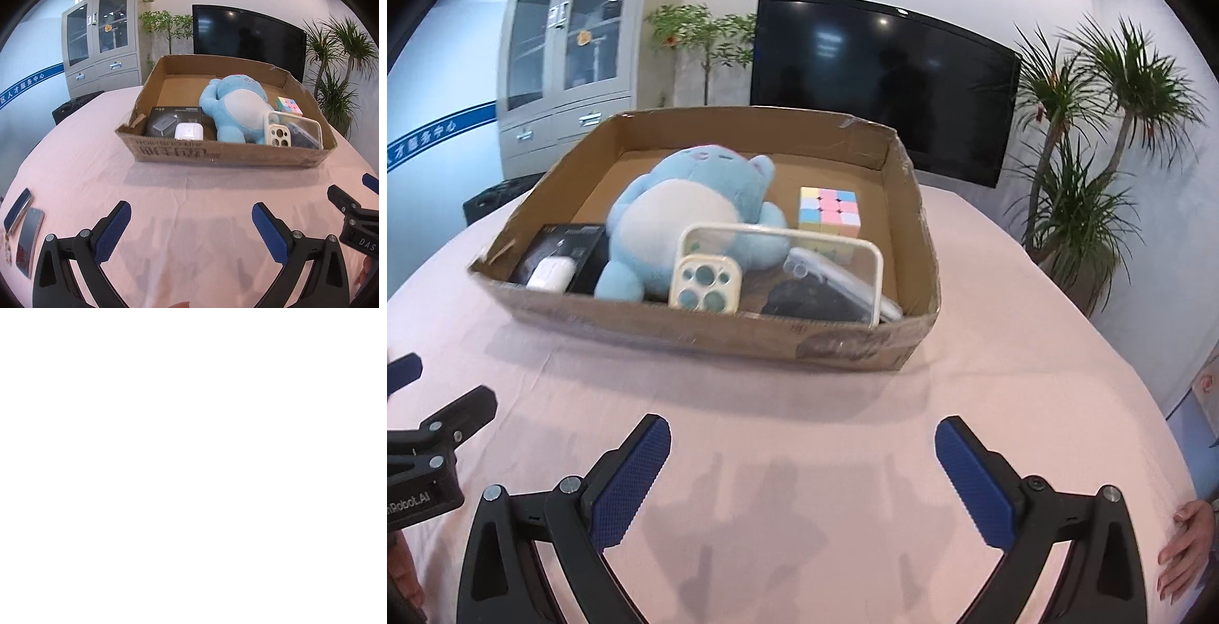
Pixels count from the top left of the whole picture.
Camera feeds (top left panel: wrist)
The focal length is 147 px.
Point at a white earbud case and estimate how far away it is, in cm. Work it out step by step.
Position in the image: (189, 131)
Edges: (175, 131), (203, 131)
Size in pixels = 203 − 175 = 28 px
True size ≈ 4.0 cm
Distance from the camera = focal length × true size / size in pixels = 147 × 4.0 / 28 = 21.0 cm
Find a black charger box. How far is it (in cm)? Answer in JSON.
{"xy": [175, 118], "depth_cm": 22.9}
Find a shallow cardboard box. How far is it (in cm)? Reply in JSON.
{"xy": [180, 154], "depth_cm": 21.6}
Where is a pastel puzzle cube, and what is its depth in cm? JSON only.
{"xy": [289, 106], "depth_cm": 25.7}
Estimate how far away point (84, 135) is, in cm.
32.8
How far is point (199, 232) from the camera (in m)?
0.151
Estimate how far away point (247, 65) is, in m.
0.371
